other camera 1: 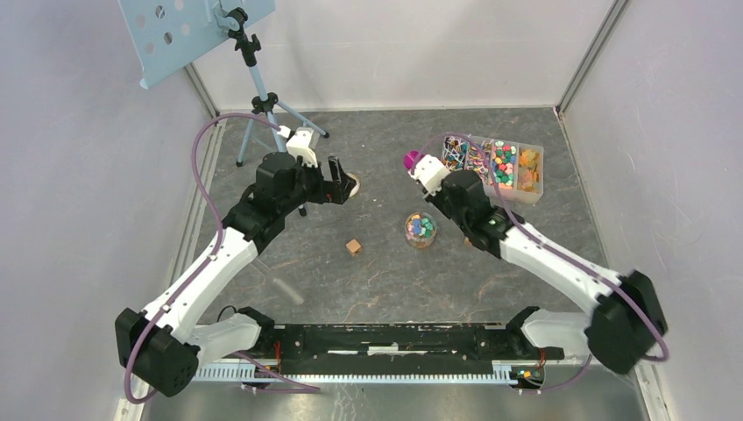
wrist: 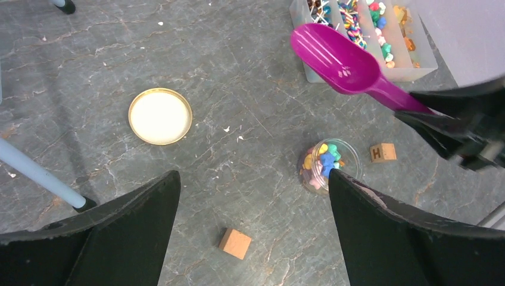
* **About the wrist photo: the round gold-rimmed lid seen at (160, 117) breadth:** 8.6cm.
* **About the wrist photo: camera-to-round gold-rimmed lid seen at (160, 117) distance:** 37.0cm.
